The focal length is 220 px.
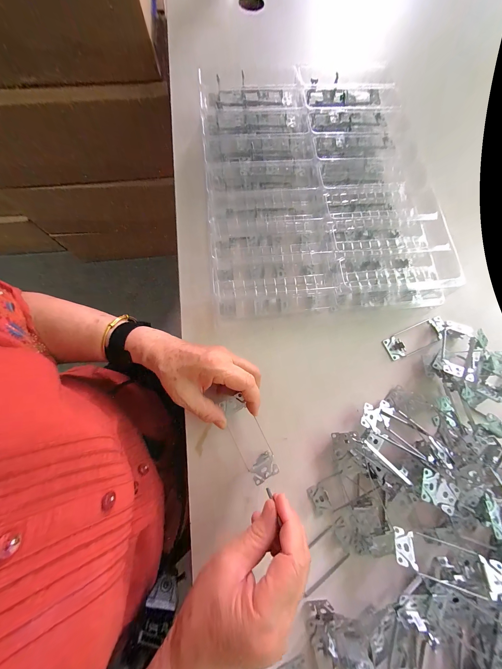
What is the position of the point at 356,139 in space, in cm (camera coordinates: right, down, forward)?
(17.3, -31.7, 36.3)

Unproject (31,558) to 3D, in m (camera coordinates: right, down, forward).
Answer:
(-0.134, 0.137, 0.138)

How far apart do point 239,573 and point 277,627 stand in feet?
0.14

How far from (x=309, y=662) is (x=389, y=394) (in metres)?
0.31

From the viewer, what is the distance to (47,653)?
0.13 meters

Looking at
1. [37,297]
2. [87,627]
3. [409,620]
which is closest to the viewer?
[87,627]

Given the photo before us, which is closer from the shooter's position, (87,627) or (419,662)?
(87,627)

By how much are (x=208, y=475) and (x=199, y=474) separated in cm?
1.2

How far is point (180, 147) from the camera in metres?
0.45

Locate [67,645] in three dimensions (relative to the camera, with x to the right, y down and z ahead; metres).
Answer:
(-0.109, 0.187, 0.135)

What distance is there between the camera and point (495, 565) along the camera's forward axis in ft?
0.75

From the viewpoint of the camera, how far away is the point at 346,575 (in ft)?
0.85

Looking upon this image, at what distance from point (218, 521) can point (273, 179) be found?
493mm

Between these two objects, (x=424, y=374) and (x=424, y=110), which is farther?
(x=424, y=110)

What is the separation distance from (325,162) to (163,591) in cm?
57.9

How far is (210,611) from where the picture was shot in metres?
0.17

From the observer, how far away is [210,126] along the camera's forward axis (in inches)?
14.53

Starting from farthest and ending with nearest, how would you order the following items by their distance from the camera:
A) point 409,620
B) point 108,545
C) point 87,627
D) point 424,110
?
point 424,110 > point 409,620 > point 108,545 > point 87,627

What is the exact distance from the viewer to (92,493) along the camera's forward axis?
17.7 centimetres

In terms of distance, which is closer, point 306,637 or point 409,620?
point 409,620

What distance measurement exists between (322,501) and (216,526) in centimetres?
13.3

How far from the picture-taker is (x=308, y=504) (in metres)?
0.28

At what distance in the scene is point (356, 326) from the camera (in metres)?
0.34
